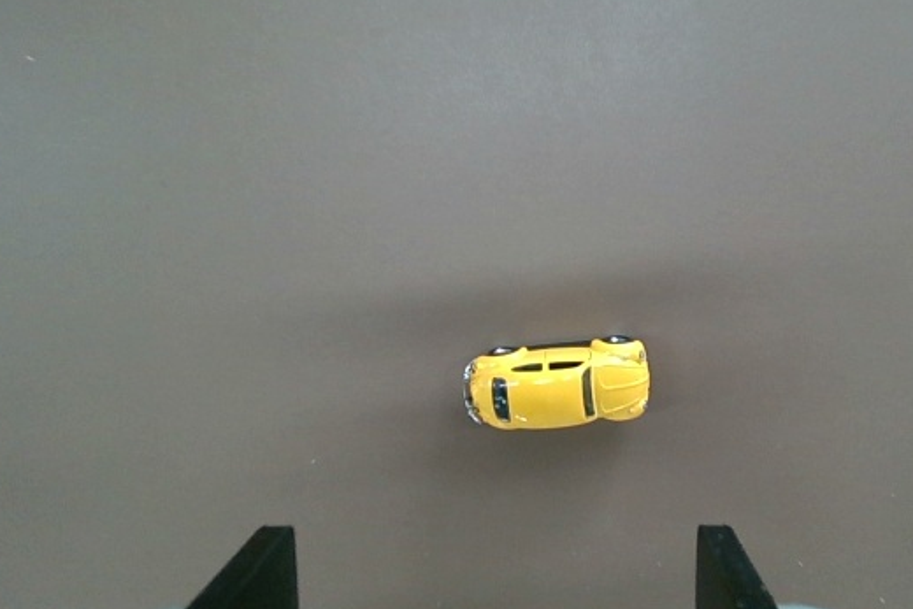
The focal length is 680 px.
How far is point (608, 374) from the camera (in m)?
0.393
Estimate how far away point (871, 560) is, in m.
0.439
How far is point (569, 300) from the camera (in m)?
0.409
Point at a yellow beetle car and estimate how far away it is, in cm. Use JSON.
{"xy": [564, 385], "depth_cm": 38.6}
